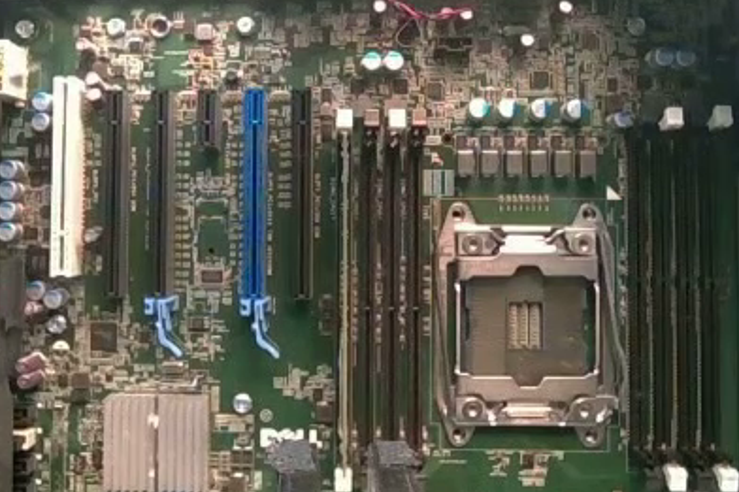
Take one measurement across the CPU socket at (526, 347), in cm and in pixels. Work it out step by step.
Physical size ≈ 8.3 cm
Opposite edges: (525, 424), (528, 226)
Size in pixels = √((528 - 525)² + (424 - 226)²) = 198 px
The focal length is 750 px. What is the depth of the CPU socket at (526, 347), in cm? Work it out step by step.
Distance from the camera = focal length · physical size / size in pixels = 750 · 8.3 / 198 = 31.4 cm
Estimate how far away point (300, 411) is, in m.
0.321
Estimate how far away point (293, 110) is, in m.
0.319
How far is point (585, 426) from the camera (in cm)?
31.2
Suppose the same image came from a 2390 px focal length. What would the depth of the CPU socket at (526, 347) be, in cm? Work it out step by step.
Distance from the camera = focal length · physical size / size in pixels = 2390 · 8.3 / 198 = 100.2 cm
